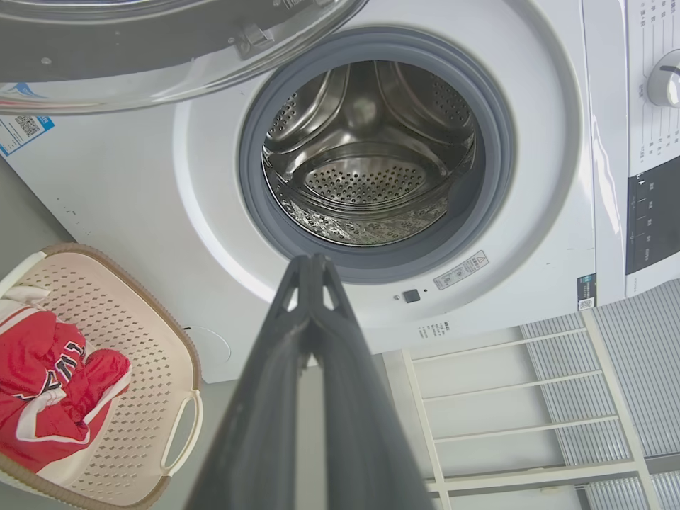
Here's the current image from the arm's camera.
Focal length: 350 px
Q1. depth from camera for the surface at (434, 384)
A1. 1.932m

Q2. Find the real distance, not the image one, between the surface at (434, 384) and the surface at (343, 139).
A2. 1.565m

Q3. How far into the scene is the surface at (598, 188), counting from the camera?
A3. 0.428m

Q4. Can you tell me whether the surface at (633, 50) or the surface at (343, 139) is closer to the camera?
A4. the surface at (633, 50)

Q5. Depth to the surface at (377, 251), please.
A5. 0.562m

